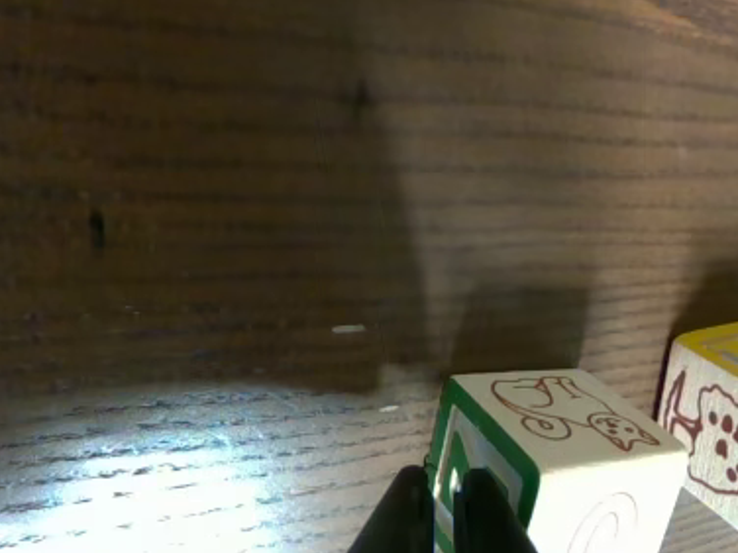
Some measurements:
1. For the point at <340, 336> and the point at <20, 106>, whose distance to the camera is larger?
the point at <340, 336>
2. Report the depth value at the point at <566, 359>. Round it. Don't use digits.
twelve centimetres
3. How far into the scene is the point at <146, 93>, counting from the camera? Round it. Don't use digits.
eight centimetres
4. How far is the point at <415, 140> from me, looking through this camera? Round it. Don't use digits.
ten centimetres
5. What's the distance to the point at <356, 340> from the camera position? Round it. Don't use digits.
ten centimetres
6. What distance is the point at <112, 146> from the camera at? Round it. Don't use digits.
eight centimetres
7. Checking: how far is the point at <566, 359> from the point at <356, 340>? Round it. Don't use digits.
four centimetres
